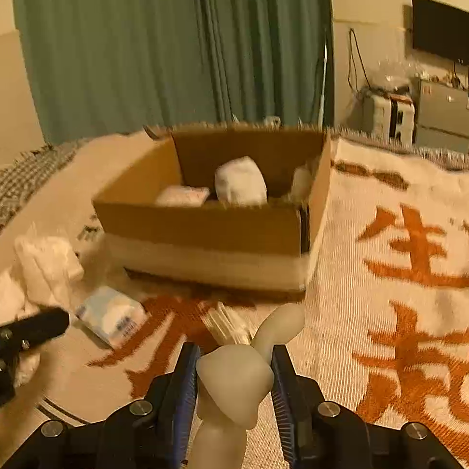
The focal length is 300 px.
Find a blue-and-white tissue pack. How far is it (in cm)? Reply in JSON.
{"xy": [111, 318], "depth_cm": 27.5}
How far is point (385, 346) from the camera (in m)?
0.232
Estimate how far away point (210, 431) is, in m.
0.097
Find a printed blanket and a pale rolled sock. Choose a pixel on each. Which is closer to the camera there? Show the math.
Printed blanket: at (451, 337), depth: about 21.7 cm
Pale rolled sock: at (229, 405), depth: about 9.6 cm
Depths: 9.6 < 21.7
Answer: pale rolled sock
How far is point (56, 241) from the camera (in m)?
0.157
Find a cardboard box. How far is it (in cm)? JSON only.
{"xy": [215, 230], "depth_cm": 23.8}
